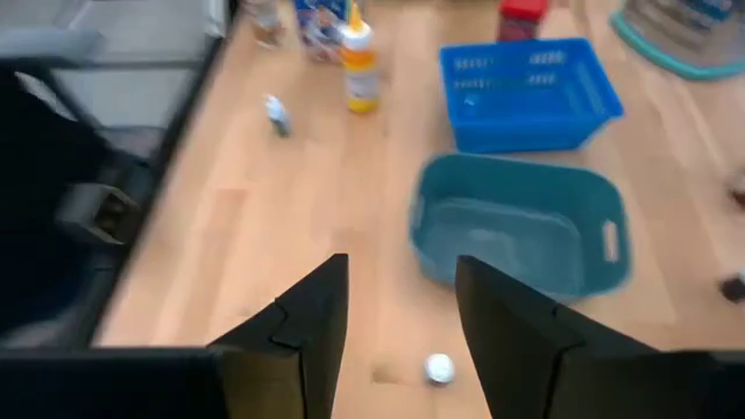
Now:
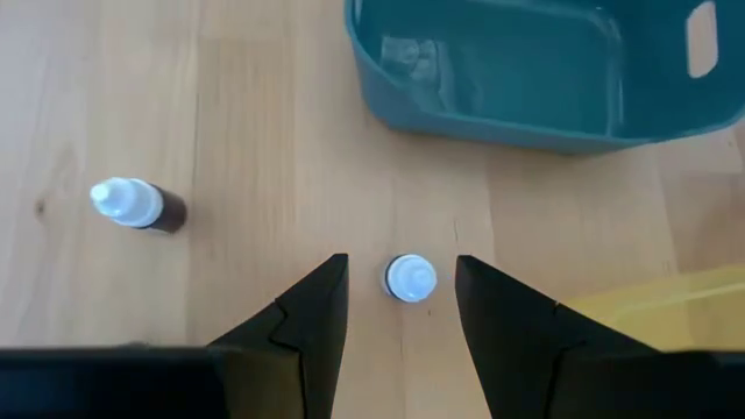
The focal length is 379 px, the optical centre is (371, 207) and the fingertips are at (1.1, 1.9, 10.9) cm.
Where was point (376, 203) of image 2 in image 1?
[424, 327]
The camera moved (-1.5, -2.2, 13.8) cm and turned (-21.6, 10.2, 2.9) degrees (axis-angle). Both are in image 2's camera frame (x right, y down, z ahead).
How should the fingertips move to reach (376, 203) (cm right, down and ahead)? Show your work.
In image 1: (424, 327)
Lens distortion: small
With the camera's turn undone = (424, 327) rotated by (21.6, -10.2, -2.9) degrees = (357, 179)
Disparity in y = 179 - 203 = -24 px
Pixels from centre = 179 - 207 = -28 px
Depth = (focal length * move down - pixels from centre * move ahead) / disparity = (379 * (-2.2) - (-28) * 13.8) / (-24) = (-833.8 - (-386.4)) / (-24) = -447.4 / (-24) = 18.6 cm
Right of the camera = (x - centre x) * depth / focal length = (376 - 371) * 18.6 / 379 = 0.2 cm
Down from the camera = (y - centre y) * depth / focal length = (203 - 207) * 18.6 / 379 = -0.2 cm
From the fingertips = (right, down, depth) - fingertips = (0.2, -0.2, 18.6) - (1.1, 1.9, 10.9) = (-0.9, -2.1, 7.7) cm
Between the fingers? no
